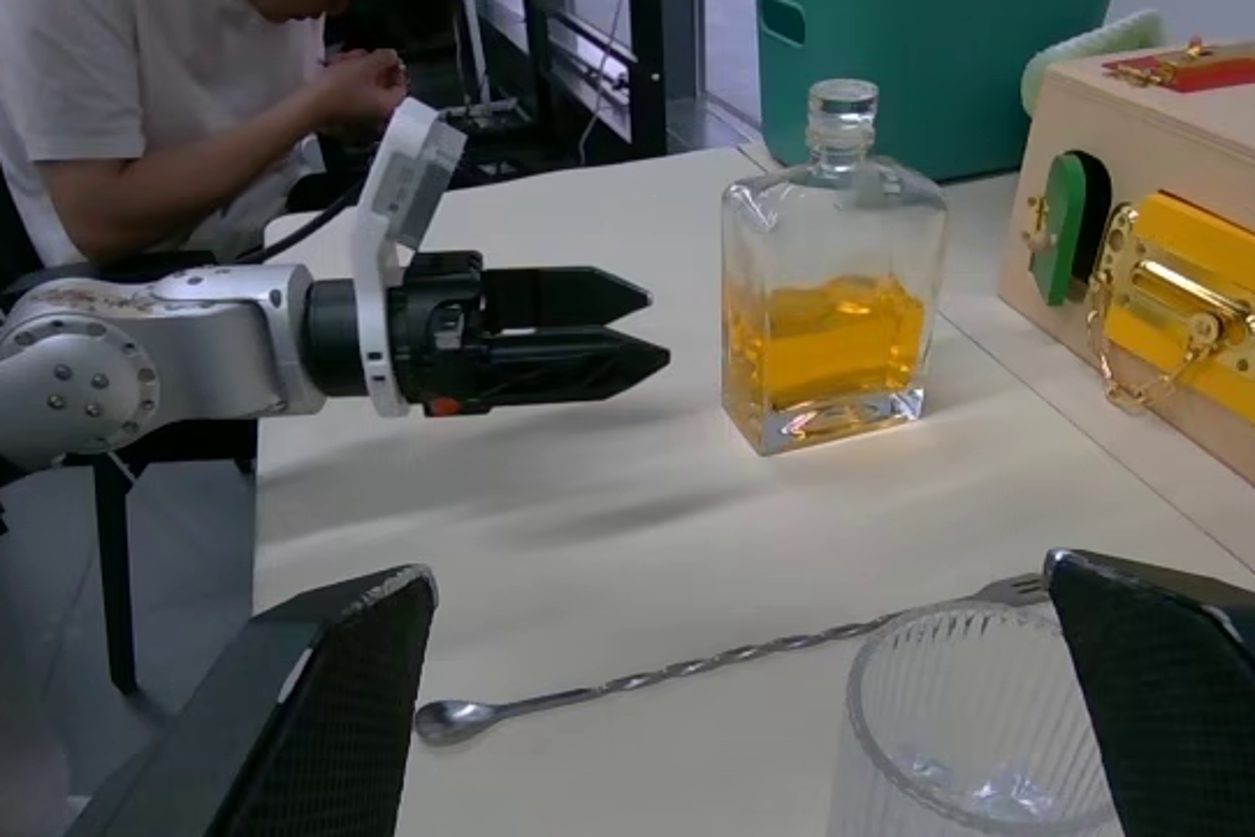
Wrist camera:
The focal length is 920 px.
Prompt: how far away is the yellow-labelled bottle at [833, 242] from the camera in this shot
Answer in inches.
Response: 15.5

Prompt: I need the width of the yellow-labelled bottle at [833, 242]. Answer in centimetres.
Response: 9.6

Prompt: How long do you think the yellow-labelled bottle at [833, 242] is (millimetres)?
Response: 157

